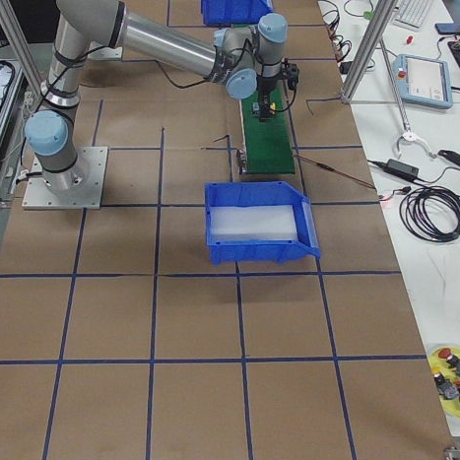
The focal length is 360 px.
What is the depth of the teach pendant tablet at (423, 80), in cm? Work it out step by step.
Edge pixels: (397, 80), (449, 80)
Physical span ≈ 22.0 cm
Span in the image = 449 − 397 = 52 px
Depth = focal length × physical span / span in the image = 360 × 22.0 / 52 = 152.3 cm
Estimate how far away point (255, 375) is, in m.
0.925
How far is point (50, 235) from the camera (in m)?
1.127
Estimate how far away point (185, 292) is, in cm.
103.7
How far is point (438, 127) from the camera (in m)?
1.441
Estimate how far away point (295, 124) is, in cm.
135.0
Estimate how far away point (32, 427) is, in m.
0.875
